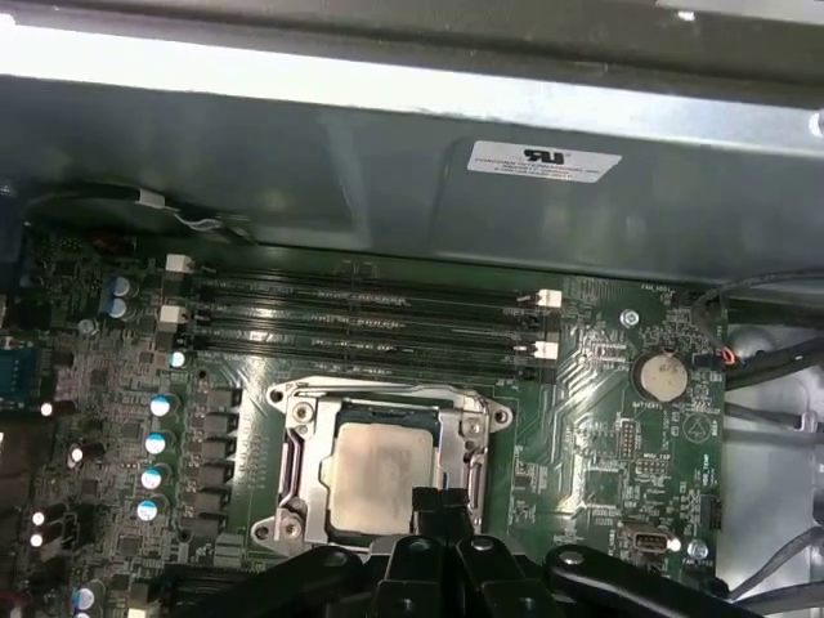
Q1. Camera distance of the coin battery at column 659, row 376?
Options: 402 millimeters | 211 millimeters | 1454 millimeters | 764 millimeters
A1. 211 millimeters

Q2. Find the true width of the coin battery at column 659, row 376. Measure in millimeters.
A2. 23 millimeters

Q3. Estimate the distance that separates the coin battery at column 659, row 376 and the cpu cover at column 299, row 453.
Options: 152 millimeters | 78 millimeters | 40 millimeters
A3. 152 millimeters

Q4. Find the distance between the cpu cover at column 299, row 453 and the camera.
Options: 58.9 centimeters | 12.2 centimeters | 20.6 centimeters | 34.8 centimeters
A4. 20.6 centimeters

